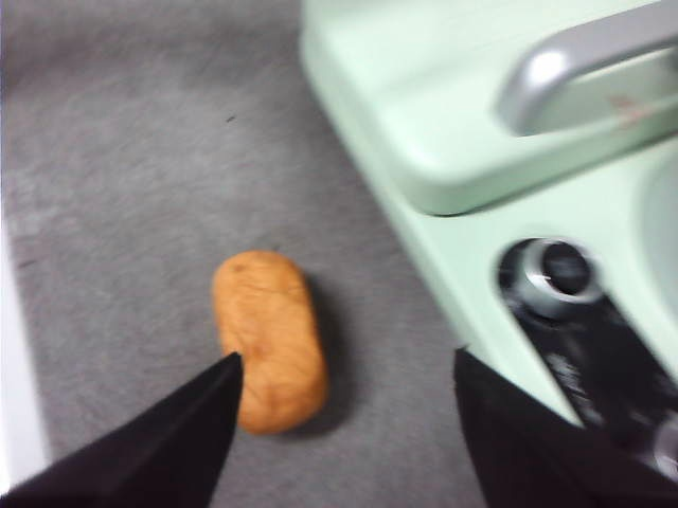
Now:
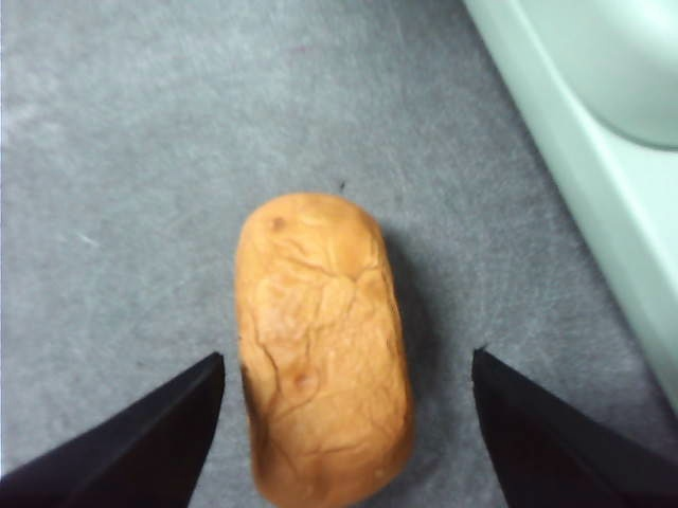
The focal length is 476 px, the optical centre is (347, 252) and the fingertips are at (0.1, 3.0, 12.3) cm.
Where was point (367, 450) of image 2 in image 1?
[298, 385]
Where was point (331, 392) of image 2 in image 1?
[276, 354]
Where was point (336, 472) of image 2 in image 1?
[282, 398]
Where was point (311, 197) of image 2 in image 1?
[258, 252]
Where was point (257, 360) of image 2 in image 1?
[233, 341]
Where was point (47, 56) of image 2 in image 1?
[63, 173]
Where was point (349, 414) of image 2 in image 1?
[287, 366]
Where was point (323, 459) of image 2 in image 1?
[274, 391]
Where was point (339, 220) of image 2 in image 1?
[276, 264]
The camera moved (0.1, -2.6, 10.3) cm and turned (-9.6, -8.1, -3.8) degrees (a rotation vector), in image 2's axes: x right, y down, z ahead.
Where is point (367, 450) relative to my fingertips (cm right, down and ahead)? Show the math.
Match in image 1: (298, 385)
Lens distortion: small
Without the rotation = (298, 385) rotated by (9.6, 8.1, 3.8) degrees = (360, 300)
Disparity in y = 300 - 450 = -150 px
Pixels from centre = 300 - 252 = 48 px
Depth = (focal length × move down - pixels from centre × move ahead) / disparity = (476 × (-2.6) - 48 × 10.3) / (-150) = (-1237.6 - 494.4) / (-150) = -1732 / (-150) = 11.5 cm
Right of the camera = (x - centre x) × depth / focal length = (367 - 347) × 11.5 / 476 = 0.5 cm
Down from the camera = (y - centre y) × depth / focal length = (450 - 252) × 11.5 / 476 = 4.8 cm
Offset = (right, down, depth) - fingertips = (0.5, 4.8, 11.5) - (0.1, 3.0, 12.3) = (0.4, 1.8, -0.8) cm
Between the fingers? maybe
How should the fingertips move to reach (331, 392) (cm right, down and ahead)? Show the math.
Match in image 1: (276, 354)
Lens distortion: small
Without the rotation = (276, 354) rotated by (9.6, 8.1, 3.8) degrees = (341, 269)
Disparity in y = 269 - 392 = -123 px
Pixels from centre = 269 - 252 = 17 px
Depth = (focal length × move down - pixels from centre × move ahead) / disparity = (476 × (-2.6) - 17 × 10.3) / (-123) = (-1237.6 - 175.1) / (-123) = -1412.7 / (-123) = 11.5 cm
Right of the camera = (x - centre x) × depth / focal length = (331 - 347) × 11.5 / 476 = -0.4 cm
Down from the camera = (y - centre y) × depth / focal length = (392 - 252) × 11.5 / 476 = 3.4 cm
Offset = (right, down, depth) - fingertips = (-0.4, 3.4, 11.5) - (0.1, 3.0, 12.3) = (-0.5, 0.4, -0.8) cm
Between the fingers? yes
